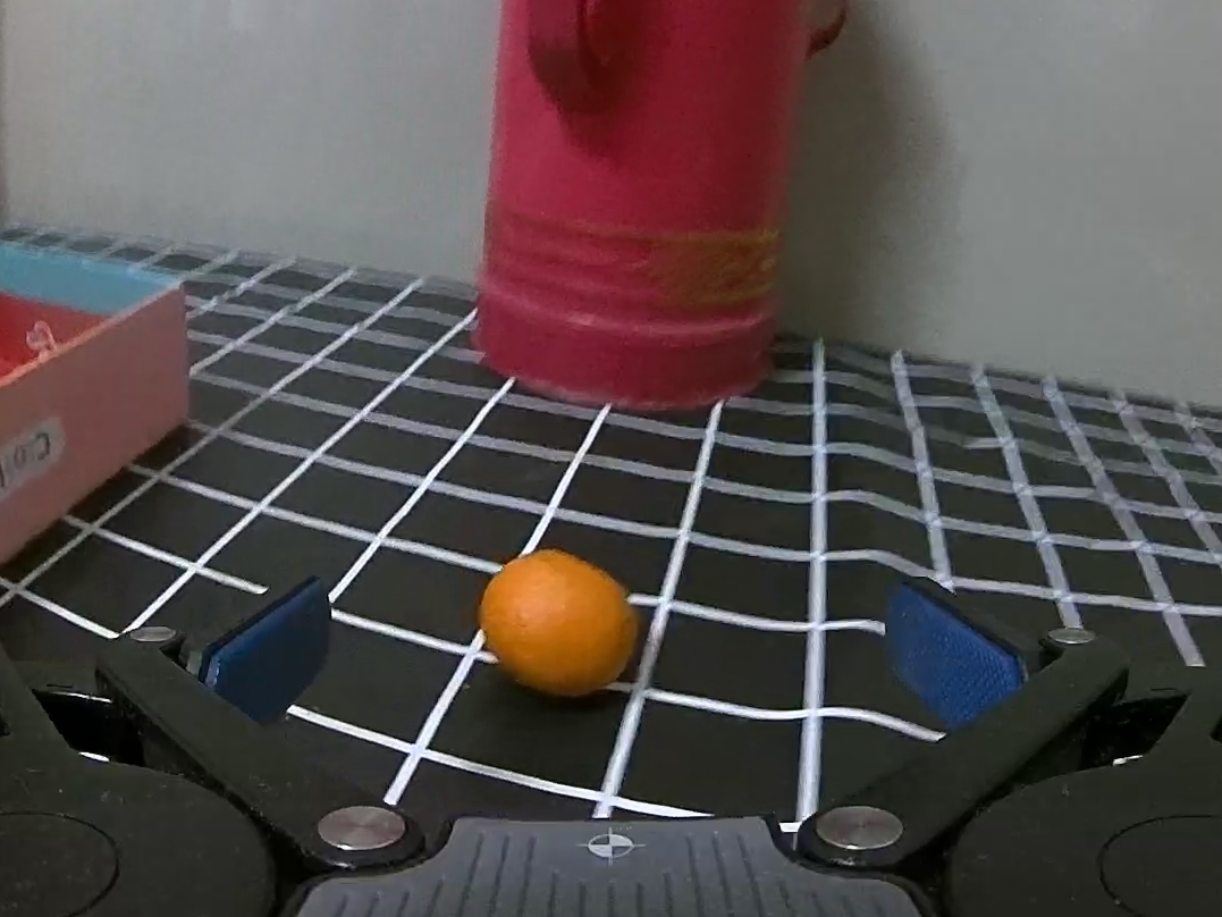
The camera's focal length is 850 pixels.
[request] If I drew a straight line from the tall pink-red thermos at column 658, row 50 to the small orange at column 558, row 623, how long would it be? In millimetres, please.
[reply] approx. 225 mm
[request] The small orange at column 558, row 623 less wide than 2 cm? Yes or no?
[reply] no
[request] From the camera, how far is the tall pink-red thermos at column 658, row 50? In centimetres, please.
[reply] approx. 31.5 cm
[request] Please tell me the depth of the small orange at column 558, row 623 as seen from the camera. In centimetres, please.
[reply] approx. 19.5 cm
